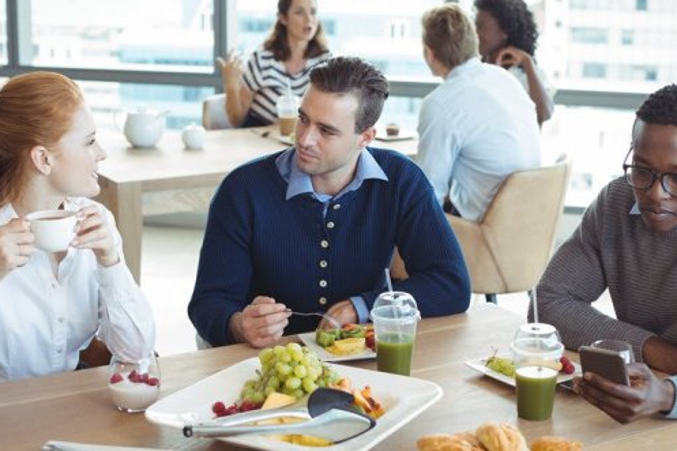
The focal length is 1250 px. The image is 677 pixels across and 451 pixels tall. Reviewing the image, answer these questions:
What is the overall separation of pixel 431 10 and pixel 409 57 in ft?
6.04

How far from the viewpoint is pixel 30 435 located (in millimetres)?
1967

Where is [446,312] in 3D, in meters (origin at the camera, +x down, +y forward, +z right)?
(0.18, 2.63, 0.23)

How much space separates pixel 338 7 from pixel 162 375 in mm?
4333

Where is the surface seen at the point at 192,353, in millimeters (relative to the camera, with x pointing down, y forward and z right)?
(238, 2341, -271)

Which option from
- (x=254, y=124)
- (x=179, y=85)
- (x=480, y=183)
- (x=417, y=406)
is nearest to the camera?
(x=417, y=406)

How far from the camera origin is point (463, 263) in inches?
109

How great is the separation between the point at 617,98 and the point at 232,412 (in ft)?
14.1

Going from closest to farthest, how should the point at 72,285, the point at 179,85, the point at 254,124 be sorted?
the point at 72,285 → the point at 254,124 → the point at 179,85

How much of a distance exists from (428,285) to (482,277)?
1433mm

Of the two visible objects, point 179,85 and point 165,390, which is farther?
point 179,85

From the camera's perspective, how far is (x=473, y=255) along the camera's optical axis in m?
4.07

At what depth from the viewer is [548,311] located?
2509 millimetres

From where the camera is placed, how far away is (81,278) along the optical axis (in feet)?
8.07

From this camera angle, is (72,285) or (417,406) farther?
(72,285)

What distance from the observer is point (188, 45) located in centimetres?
650

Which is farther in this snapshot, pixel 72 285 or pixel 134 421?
pixel 72 285

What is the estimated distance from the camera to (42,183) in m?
2.46

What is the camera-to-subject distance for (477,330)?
8.17 ft

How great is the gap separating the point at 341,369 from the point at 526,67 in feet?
10.2

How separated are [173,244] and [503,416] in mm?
4231

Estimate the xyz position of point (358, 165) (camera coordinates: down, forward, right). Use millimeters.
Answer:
(-133, 2789, 45)

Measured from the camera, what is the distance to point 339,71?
277 cm
